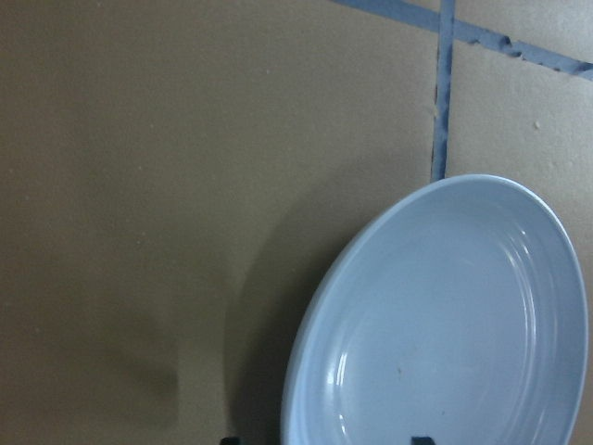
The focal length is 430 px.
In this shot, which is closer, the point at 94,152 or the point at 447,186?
the point at 94,152

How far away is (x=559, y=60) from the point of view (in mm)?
265

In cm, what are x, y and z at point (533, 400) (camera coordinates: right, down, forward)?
(14.0, 10.4, 25.4)

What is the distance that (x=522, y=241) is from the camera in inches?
9.46

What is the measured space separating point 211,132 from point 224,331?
0.08 meters

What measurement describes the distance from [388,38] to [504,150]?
3.88 inches

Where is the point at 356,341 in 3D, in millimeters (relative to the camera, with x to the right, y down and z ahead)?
(27, 53, 197)

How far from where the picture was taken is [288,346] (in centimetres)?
18.6

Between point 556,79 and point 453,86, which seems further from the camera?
point 556,79

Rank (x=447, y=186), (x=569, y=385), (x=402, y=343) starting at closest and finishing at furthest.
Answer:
(x=447, y=186)
(x=402, y=343)
(x=569, y=385)

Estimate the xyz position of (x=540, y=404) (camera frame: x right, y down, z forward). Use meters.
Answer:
(0.144, 0.106, 0.254)

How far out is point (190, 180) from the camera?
16.1 cm

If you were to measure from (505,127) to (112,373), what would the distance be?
0.763 ft

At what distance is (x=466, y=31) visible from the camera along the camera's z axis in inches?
8.86

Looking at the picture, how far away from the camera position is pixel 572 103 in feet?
0.90

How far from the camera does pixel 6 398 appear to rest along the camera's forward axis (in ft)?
0.45

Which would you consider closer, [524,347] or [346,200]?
[346,200]

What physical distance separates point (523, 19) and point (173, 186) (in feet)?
0.73

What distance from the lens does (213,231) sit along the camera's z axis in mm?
167

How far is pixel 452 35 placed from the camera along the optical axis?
0.724 ft

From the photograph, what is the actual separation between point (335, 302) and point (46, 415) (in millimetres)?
111

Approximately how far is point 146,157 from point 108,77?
0.095 ft

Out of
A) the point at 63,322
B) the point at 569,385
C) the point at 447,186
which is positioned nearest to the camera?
the point at 63,322
